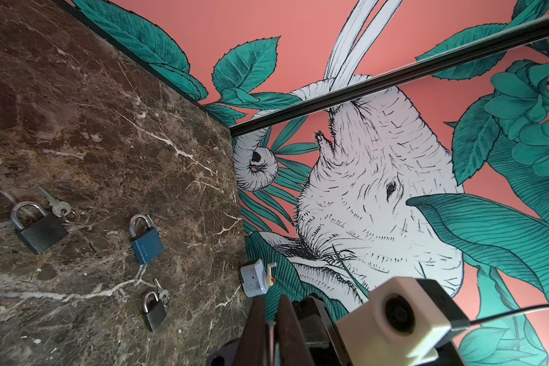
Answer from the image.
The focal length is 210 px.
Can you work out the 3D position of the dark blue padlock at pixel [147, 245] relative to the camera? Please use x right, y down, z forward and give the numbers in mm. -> [-194, 92, 341]
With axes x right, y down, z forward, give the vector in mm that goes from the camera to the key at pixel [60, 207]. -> [-248, 26, 254]
